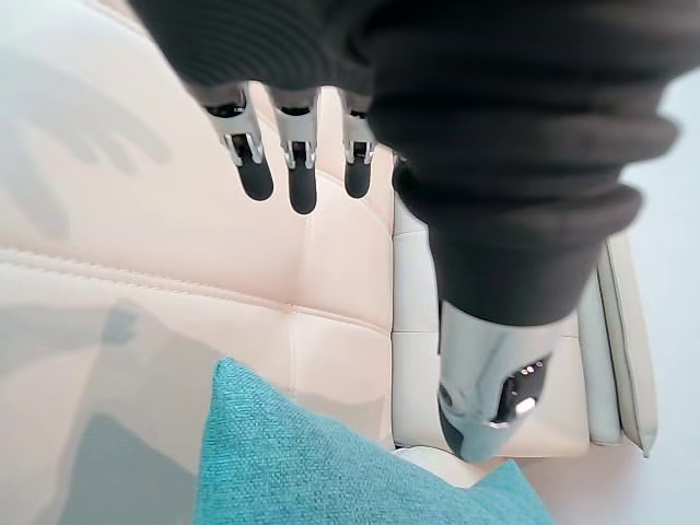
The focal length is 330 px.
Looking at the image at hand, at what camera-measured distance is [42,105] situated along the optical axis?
0.18 m

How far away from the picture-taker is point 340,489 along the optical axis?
13.0cm

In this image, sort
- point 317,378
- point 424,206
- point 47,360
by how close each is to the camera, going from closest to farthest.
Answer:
point 424,206, point 47,360, point 317,378

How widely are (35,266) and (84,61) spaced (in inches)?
5.02

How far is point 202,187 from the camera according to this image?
0.859 ft

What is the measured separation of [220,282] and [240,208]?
70 millimetres

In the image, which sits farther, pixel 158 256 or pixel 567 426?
pixel 567 426

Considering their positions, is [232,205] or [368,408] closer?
[232,205]

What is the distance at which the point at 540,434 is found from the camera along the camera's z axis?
19.96 inches

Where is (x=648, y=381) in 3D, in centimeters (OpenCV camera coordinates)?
(46.6, 17.8, 53.3)

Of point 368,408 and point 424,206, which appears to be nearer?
point 424,206

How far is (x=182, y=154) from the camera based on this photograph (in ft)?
0.81

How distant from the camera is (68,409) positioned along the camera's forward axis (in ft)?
0.57

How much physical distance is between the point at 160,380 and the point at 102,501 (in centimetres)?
6.8

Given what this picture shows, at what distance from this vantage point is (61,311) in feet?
0.58

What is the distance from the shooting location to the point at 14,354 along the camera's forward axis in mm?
158

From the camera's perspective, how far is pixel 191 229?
0.818 feet

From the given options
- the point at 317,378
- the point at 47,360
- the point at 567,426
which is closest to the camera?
the point at 47,360

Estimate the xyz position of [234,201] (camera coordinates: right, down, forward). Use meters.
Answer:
(-0.109, -0.060, 0.288)

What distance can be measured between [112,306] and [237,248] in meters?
0.11

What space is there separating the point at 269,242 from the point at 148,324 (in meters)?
0.13

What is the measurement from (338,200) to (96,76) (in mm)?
278

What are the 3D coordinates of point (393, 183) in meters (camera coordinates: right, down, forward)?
(0.007, -0.017, 0.064)
